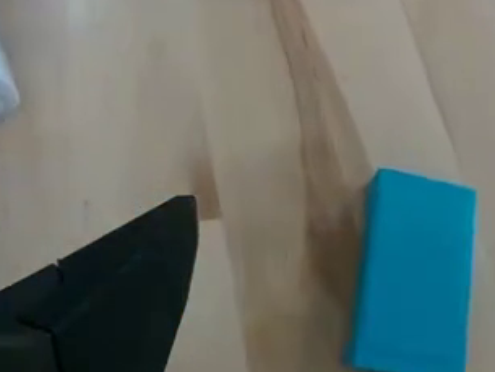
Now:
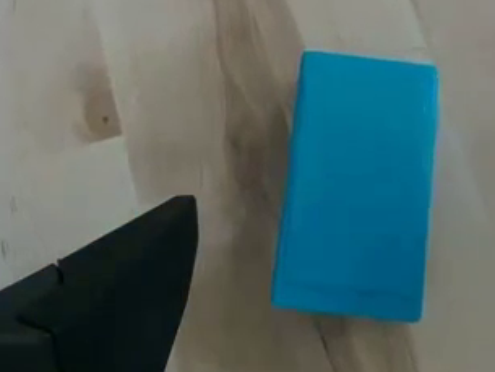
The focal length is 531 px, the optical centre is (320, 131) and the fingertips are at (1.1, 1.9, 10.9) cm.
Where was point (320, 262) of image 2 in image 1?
[391, 333]
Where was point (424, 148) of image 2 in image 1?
[466, 250]
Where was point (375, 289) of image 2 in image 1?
[431, 354]
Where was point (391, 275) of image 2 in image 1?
[446, 347]
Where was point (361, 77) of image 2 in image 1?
[423, 193]
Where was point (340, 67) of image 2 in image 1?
[406, 182]
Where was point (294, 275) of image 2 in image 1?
[370, 339]
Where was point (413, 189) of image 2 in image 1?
[461, 280]
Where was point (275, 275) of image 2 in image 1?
[351, 340]
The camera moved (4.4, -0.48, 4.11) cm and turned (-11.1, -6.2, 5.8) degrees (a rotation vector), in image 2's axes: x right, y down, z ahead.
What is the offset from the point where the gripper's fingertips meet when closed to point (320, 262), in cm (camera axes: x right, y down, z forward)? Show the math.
In image 1: (391, 333)
Lens distortion: small
With the camera's turn undone = (391, 333) rotated by (11.1, 6.2, -5.8) degrees = (460, 215)
Shift in x = 460 - 320 = 140 px
Pixels from centre = 460 - 320 = 140 px
Depth = (focal length · move right - pixels from centre · move ahead) / shift = (531 · 4.4 - 140 · 4.11) / 140 = (2336.4 - 575.4) / 140 = 1761 / 140 = 12.6 cm
Right of the camera = (x - centre x) · depth / focal length = (320 - 320) · 12.6 / 531 = 0.0 cm
Down from the camera = (y - centre y) · depth / focal length = (262 - 131) · 12.6 / 531 = 3.1 cm
From the fingertips = (right, down, depth) - fingertips = (0.0, 3.1, 12.6) - (1.1, 1.9, 10.9) = (-1.1, 1.2, 1.7) cm
Between the fingers? maybe
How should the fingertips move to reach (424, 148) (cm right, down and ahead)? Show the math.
In image 1: (466, 250)
Lens distortion: small
With the camera's turn undone = (466, 250) rotated by (11.1, 6.2, -5.8) degrees = (532, 129)
Shift in x = 532 - 424 = 108 px
Pixels from centre = 532 - 320 = 212 px
Depth = (focal length · move right - pixels from centre · move ahead) / shift = (531 · 4.4 - 212 · 4.11) / 108 = (2336.4 - 871.32) / 108 = 1465.08 / 108 = 13.6 cm
Right of the camera = (x - centre x) · depth / focal length = (424 - 320) · 13.6 / 531 = 2.7 cm
Down from the camera = (y - centre y) · depth / focal length = (148 - 131) · 13.6 / 531 = 0.4 cm
From the fingertips = (right, down, depth) - fingertips = (2.7, 0.4, 13.6) - (1.1, 1.9, 10.9) = (1.6, -1.5, 2.7) cm
Between the fingers? no
